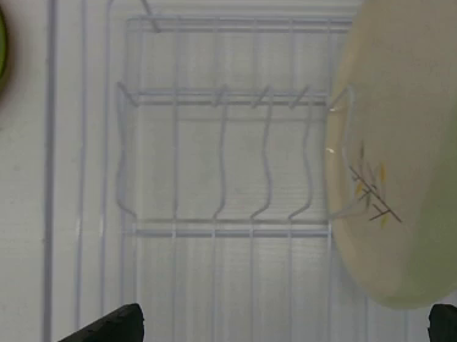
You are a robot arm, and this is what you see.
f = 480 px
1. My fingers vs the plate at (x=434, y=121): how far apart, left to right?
right 0.082 meters
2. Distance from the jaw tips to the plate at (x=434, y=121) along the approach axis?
approx. 0.141 meters
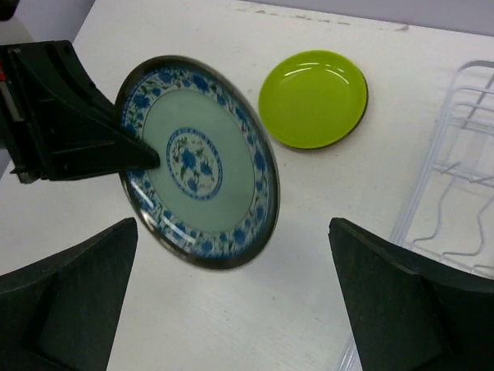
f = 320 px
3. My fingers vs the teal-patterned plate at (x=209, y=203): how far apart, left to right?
left 0.019 meters
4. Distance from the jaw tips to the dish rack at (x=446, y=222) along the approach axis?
approx. 0.127 meters
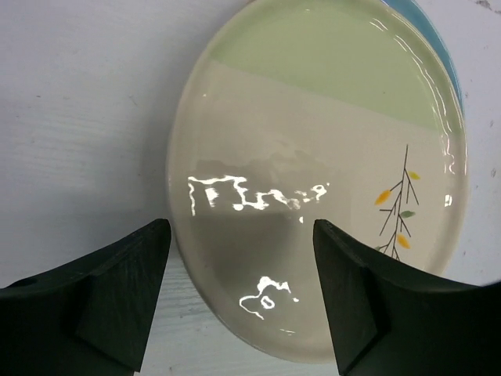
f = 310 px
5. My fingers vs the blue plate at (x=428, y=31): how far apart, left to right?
right 0.136 meters
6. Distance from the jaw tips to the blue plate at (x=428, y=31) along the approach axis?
approx. 0.152 meters
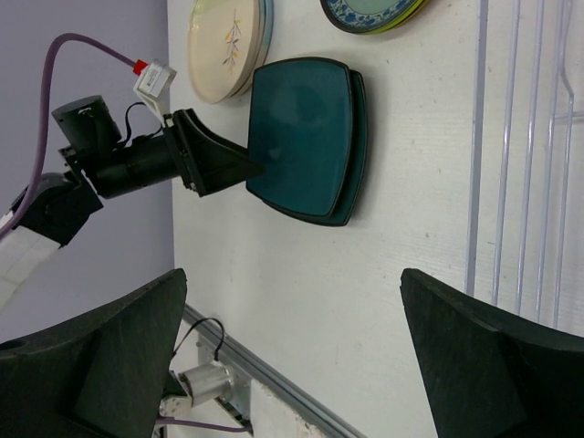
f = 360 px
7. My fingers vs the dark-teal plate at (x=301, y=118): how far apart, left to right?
right 0.011 meters
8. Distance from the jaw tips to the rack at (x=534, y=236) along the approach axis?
approx. 0.097 meters
